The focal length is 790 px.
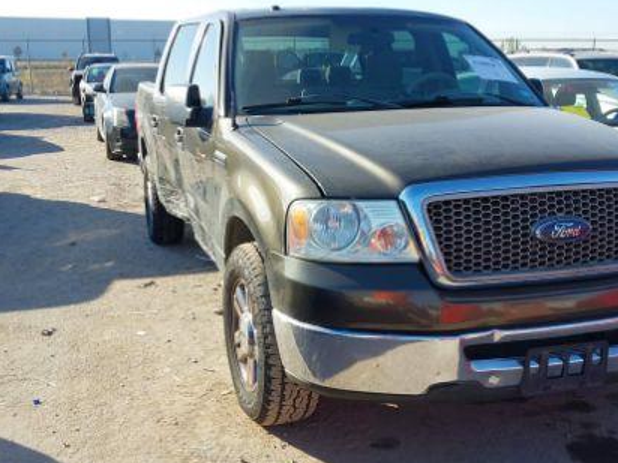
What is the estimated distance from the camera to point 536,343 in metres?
2.94

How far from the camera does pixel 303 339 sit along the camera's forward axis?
2.98 meters

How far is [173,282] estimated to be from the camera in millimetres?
6257

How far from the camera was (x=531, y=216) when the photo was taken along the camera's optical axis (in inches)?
118

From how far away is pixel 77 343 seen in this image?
16.2 ft

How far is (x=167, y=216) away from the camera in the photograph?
711cm

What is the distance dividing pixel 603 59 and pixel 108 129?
7983mm

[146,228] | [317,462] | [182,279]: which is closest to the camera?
[317,462]

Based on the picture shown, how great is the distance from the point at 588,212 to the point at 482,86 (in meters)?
1.66

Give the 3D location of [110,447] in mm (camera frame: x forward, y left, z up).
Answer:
(3594, 910, -989)

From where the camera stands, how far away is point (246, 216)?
3.50 metres

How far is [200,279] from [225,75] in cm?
237

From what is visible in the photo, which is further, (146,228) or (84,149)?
(84,149)

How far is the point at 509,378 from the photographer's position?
288cm

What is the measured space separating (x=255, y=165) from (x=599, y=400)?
2129 millimetres

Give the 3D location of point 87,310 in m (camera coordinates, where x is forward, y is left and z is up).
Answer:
(5.60, 1.56, -0.56)

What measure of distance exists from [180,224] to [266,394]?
4.11 m

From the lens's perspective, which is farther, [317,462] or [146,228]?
[146,228]

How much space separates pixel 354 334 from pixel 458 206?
2.01 ft

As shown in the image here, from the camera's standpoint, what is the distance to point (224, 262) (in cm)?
409

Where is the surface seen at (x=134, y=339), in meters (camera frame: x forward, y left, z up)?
(5.02, 1.11, -0.69)

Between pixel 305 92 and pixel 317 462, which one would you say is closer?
pixel 317 462

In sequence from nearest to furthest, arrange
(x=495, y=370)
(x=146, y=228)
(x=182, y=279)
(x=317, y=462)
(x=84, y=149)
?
1. (x=495, y=370)
2. (x=317, y=462)
3. (x=182, y=279)
4. (x=146, y=228)
5. (x=84, y=149)
